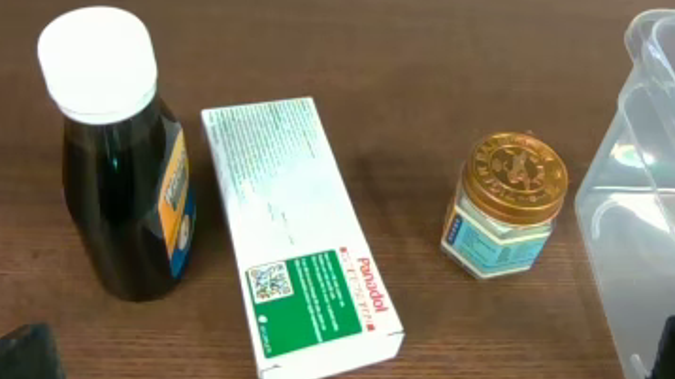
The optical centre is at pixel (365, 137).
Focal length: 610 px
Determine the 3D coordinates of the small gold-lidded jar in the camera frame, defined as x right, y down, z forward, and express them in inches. [2.1, 1.0, 8.9]
